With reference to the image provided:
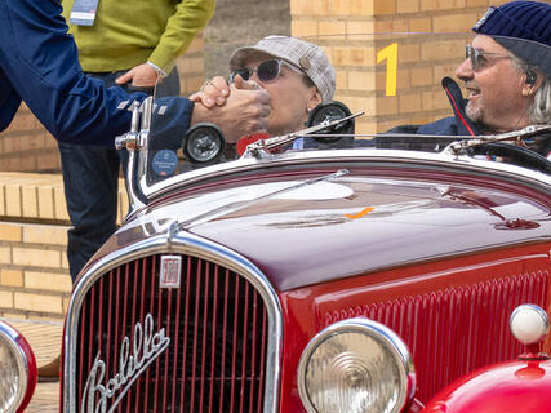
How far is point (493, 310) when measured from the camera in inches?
340

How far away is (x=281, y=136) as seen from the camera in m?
9.63

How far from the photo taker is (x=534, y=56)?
31.6ft

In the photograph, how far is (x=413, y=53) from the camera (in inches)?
402

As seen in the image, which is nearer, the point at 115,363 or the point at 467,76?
the point at 115,363

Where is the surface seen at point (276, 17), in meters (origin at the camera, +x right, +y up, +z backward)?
(0.01, 1.94, -42.75)

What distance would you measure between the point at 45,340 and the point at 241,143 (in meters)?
9.10

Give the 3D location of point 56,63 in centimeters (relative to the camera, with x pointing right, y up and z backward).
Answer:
(-49, 32, -927)

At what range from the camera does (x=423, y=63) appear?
32.9 ft

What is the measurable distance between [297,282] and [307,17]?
33.8ft

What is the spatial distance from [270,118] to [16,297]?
1060 cm

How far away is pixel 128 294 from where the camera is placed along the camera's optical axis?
26.0 ft

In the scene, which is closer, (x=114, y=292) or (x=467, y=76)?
(x=114, y=292)

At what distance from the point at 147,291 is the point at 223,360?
0.22 metres

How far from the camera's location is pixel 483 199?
9.05 meters

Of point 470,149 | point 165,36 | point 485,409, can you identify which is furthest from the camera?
point 165,36

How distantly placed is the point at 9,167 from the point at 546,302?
45.8ft

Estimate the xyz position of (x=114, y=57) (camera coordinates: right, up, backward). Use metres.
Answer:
(-0.62, 0.58, -16.14)

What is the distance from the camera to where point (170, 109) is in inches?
374

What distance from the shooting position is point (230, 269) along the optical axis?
25.6 ft

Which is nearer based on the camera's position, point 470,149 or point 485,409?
point 485,409

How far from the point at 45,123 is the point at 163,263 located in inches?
67.4

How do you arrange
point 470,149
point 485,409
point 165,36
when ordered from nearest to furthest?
point 485,409 → point 470,149 → point 165,36
